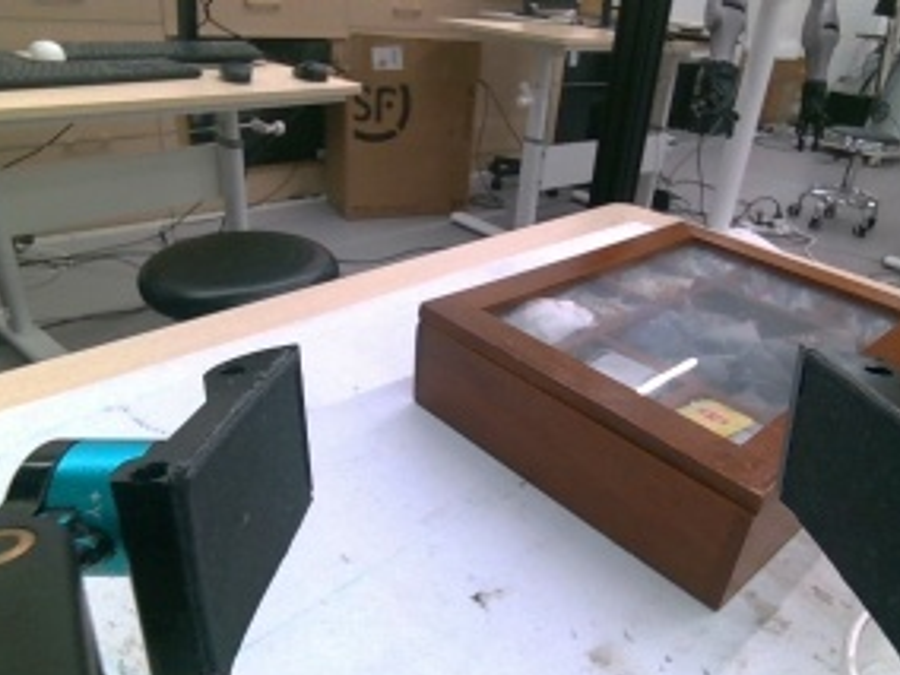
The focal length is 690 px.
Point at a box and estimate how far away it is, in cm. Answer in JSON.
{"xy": [397, 134], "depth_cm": 253.7}
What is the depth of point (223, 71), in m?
1.443
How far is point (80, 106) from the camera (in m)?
1.150
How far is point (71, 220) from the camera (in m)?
1.622
